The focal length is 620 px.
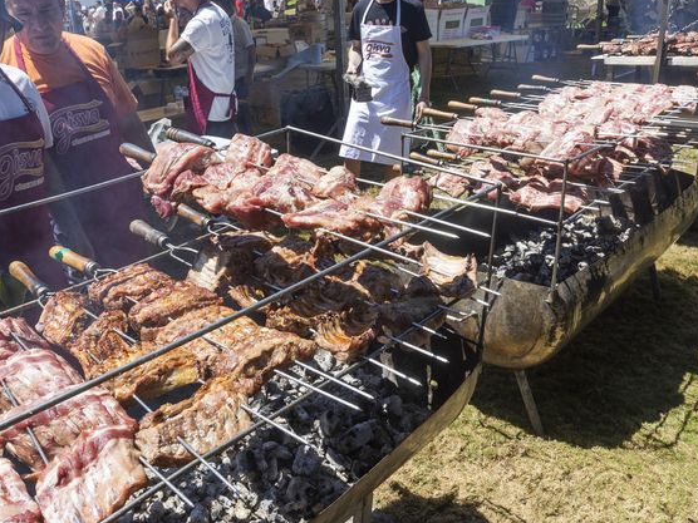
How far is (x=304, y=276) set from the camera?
278cm

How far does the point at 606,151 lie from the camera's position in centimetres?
498

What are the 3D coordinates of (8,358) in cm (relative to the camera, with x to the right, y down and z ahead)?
(-133, 38, 232)

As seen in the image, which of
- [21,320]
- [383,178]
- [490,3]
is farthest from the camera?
[490,3]

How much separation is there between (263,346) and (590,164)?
3311 millimetres

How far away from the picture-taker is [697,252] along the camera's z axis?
23.8ft

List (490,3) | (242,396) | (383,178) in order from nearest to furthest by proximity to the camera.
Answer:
(242,396) < (383,178) < (490,3)

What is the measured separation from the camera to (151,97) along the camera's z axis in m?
13.3

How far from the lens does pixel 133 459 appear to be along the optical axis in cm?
183

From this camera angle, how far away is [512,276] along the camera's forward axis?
4.43 meters

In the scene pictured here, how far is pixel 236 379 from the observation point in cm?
217

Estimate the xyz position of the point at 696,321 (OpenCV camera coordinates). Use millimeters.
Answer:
(3071, 531, 5904)

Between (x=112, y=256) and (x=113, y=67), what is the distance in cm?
145

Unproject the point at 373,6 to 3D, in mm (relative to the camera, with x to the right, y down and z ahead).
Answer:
(242, -2698, 6588)

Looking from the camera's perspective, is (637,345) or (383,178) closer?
(637,345)

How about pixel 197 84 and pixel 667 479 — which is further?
pixel 197 84

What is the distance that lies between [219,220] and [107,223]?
58.6 inches

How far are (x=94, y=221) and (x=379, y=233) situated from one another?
7.82 ft

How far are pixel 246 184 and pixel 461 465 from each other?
7.83 ft

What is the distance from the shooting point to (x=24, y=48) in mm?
3916

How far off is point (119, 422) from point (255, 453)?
0.65 meters

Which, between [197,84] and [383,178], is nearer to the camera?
[197,84]

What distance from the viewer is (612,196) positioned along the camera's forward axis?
5371mm
